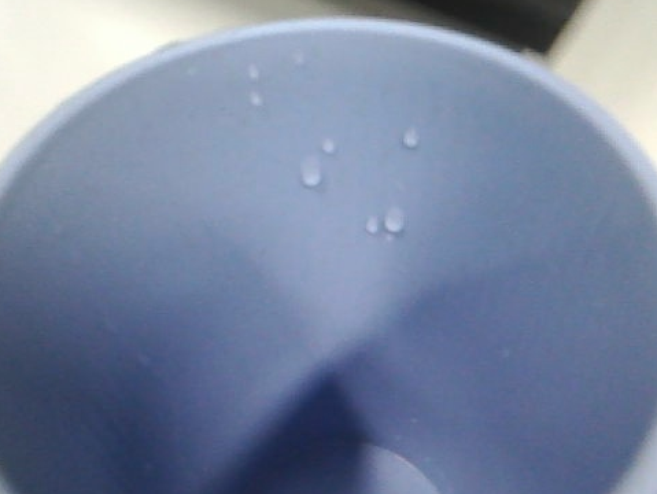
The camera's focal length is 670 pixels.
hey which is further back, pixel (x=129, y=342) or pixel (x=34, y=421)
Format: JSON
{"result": "pixel (x=129, y=342)"}
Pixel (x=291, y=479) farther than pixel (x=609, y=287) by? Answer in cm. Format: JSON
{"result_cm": 6.8}
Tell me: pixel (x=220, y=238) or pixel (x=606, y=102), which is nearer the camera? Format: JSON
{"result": "pixel (x=220, y=238)"}
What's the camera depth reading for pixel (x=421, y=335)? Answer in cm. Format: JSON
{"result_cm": 13.7}
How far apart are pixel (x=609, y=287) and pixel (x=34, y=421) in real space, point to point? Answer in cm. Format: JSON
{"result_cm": 7.5}
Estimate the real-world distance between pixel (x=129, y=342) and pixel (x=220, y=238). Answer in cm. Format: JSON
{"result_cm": 2.6}
